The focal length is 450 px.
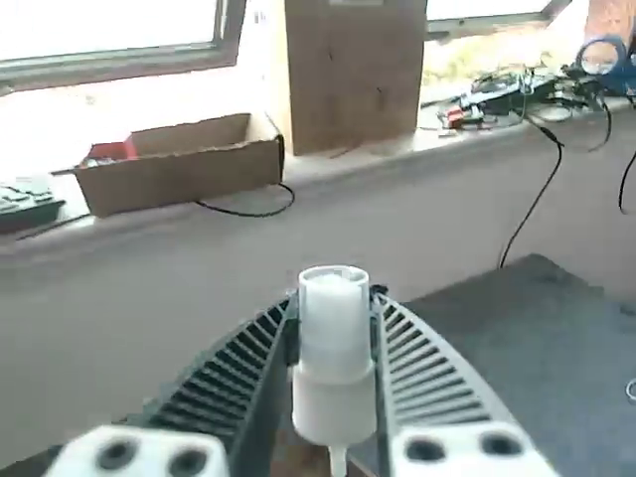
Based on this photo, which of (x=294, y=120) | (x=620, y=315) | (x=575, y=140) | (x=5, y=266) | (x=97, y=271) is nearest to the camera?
(x=5, y=266)

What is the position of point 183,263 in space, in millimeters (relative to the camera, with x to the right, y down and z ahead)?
(-153, 31, 511)

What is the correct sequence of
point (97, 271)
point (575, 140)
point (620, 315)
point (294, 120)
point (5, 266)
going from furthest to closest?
point (575, 140) > point (620, 315) > point (294, 120) > point (97, 271) > point (5, 266)

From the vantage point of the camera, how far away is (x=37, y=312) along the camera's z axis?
0.452 meters

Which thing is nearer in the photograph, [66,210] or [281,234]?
[66,210]

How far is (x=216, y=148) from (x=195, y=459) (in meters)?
0.390

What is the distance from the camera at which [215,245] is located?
0.523m

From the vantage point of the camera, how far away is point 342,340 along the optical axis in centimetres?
12.8

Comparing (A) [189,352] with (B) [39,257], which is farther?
(A) [189,352]

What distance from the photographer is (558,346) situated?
0.624m

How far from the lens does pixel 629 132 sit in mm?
802

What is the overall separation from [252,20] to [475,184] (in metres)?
0.463

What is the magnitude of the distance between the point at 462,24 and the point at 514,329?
2.024 feet

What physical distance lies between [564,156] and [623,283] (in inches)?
18.61

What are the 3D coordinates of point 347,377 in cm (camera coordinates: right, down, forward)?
(0.9, 4.1, 13.1)

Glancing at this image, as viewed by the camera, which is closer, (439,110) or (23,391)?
(23,391)

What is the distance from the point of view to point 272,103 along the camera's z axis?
56.4cm

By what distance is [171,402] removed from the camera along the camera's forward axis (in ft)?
0.296

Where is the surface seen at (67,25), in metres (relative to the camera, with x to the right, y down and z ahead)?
(-0.357, -0.301, 0.639)

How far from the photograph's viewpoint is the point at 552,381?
22.45 inches

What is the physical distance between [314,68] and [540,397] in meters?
0.475

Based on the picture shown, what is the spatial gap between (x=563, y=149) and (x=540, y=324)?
292mm

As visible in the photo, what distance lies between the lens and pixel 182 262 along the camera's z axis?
510mm
